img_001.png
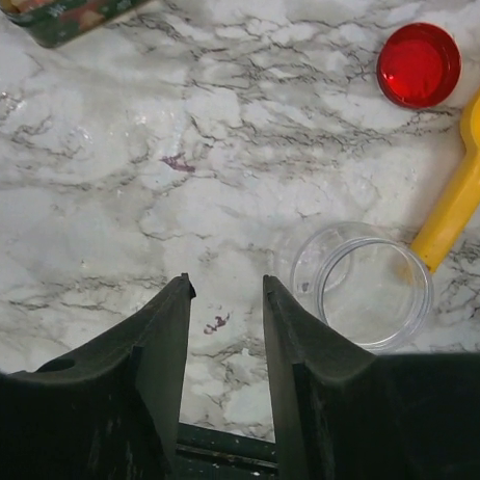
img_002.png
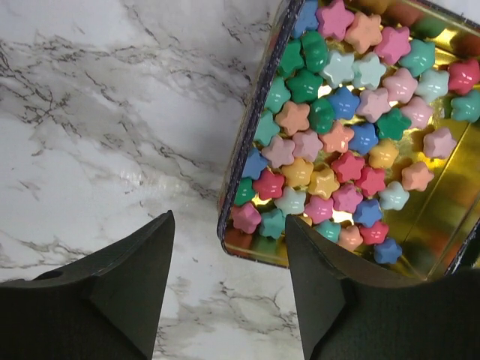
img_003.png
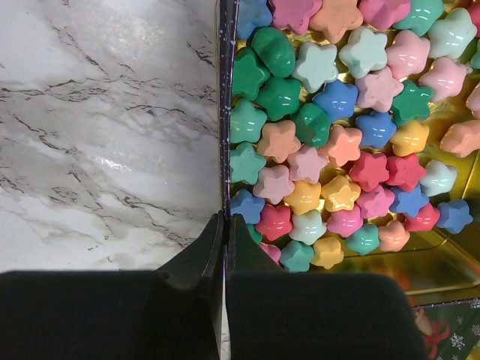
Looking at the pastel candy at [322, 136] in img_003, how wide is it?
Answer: 0.8 inches.
